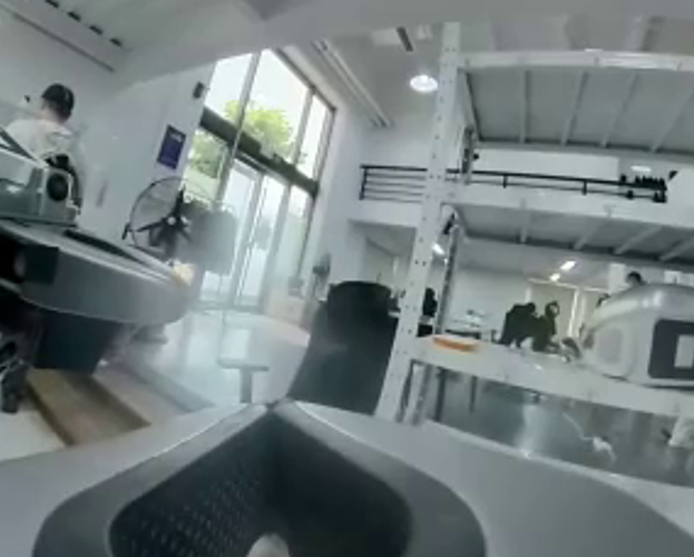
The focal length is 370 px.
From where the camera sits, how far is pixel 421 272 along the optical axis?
996mm

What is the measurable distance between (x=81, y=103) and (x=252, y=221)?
286.4 centimetres

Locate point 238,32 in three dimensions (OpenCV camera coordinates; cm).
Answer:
(-70.9, -166.6, 208.6)

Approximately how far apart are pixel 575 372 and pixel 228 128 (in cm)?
448.5

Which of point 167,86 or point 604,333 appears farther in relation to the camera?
point 167,86

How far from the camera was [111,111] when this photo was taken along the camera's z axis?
9.358ft

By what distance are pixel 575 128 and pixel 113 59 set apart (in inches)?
133.36

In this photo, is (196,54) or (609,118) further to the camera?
(196,54)

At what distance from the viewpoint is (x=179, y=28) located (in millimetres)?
2082

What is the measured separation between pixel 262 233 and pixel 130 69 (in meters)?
3.073

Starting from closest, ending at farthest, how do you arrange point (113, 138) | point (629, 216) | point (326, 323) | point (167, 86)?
point (629, 216) < point (326, 323) < point (113, 138) < point (167, 86)

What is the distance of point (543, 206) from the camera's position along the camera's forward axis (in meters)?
0.879

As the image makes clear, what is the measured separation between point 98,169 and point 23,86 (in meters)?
1.025

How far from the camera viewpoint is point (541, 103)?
1.072m

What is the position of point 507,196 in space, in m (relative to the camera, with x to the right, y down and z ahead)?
(0.405, -0.195, 0.893)

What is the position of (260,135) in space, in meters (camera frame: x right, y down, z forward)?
(-1.143, -1.912, 4.593)

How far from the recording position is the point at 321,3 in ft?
6.014

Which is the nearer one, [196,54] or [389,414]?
[389,414]

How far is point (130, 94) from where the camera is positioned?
9.837 feet

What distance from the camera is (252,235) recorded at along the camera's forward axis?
17.147ft

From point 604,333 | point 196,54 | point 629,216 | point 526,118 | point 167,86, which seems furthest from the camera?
point 167,86

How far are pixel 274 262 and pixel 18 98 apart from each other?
4.060m

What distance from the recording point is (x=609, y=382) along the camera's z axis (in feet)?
2.760
